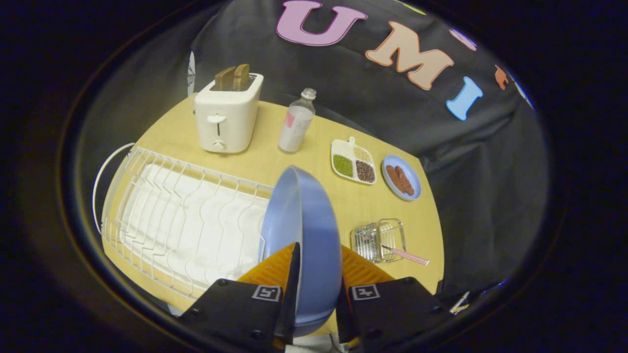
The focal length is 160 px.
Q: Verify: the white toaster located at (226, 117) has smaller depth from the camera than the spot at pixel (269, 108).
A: Yes
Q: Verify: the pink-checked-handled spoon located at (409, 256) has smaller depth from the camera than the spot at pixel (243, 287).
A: No
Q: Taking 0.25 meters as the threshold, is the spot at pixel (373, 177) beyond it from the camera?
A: Yes
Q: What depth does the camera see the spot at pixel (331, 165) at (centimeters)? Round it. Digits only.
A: 44
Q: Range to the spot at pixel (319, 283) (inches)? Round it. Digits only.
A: 3
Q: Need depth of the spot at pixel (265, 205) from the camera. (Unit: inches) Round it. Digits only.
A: 12
